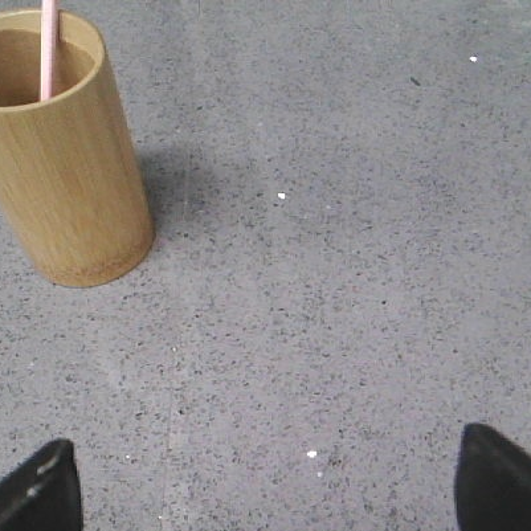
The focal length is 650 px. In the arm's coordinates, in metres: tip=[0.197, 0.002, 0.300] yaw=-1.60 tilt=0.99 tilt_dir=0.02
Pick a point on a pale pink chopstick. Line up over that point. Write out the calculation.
Pale pink chopstick: pixel (45, 25)
Where the gripper would land: below the image
Gap right in the image ≈ -0.114 m
Gap up in the image ≈ 0.258 m
Image right, in the arm's axes = (cos(yaw), sin(yaw)) = (cos(-1.60), sin(-1.60)) = (-0.029, -1.000)
Image up, in the arm's axes = (-sin(yaw), cos(yaw)) = (1.000, -0.029)
Move = gap right × image right + gap up × image up = -0.114 × (-0.029, -1.000) + 0.258 × (1.000, -0.029) = (0.261, 0.107) m
New position = tip + move = (0.197, 0.002) + (0.261, 0.107) = (0.458, 0.109) m
Distance to move = √(0.261² + 0.107²) = 0.282 m
Already lined up (within 0.02 m)? 0.282 ≥ 0.02, so no
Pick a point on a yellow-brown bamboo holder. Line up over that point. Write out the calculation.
Yellow-brown bamboo holder: pixel (53, 158)
Where the gripper would land: below the image
Gap right in the image ≈ -0.109 m
Gap up in the image ≈ 0.193 m
Image right, in the arm's axes = (cos(yaw), sin(yaw)) = (cos(-1.60), sin(-1.60)) = (-0.029, -1.000)
Image up, in the arm's axes = (-sin(yaw), cos(yaw)) = (1.000, -0.029)
Move = gap right × image right + gap up × image up = -0.109 × (-0.029, -1.000) + 0.193 × (1.000, -0.029) = (0.196, 0.103) m
New position = tip + move = (0.197, 0.002) + (0.196, 0.103) = (0.393, 0.105) m
Distance to move = √(0.196² + 0.103²) = 0.221 m
Already lined up (within 0.02 m)? 0.221 ≥ 0.02, so no
